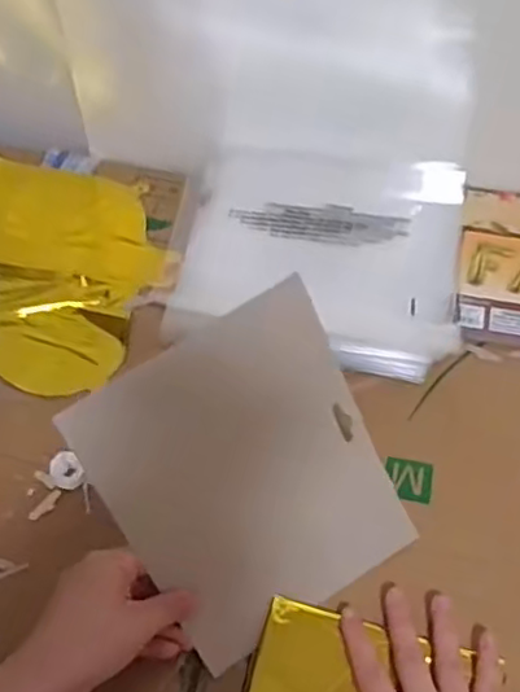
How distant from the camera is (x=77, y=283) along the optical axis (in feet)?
2.088

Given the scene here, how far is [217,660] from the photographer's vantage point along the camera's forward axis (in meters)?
0.440

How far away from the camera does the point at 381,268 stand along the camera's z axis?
625 mm

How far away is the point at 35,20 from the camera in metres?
0.691

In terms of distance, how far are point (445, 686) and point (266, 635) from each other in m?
0.112

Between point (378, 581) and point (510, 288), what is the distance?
0.280 m

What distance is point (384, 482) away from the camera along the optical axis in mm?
487

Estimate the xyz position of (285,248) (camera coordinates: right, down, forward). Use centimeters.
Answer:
(2.1, -7.5, 63.7)

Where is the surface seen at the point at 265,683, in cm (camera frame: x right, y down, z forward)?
(0.3, 20.4, 42.7)

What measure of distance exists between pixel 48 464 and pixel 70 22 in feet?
1.197

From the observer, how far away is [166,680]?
43.7cm

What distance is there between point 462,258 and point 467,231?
34 mm

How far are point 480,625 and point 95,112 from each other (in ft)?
1.788

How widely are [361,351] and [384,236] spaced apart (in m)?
0.122

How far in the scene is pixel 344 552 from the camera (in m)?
0.474

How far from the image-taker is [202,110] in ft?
2.235

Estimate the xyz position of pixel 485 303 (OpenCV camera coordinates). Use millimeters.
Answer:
(179, -30, 619)

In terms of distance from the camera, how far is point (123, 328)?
60.6 cm
